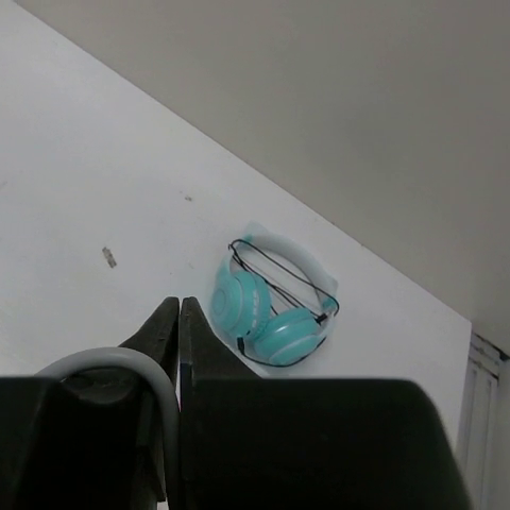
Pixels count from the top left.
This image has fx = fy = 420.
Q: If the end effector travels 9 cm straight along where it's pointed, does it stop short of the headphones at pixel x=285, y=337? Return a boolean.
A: True
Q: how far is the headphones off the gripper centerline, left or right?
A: To line the gripper up with the headphones, it needs to move 11.2 cm to the right.
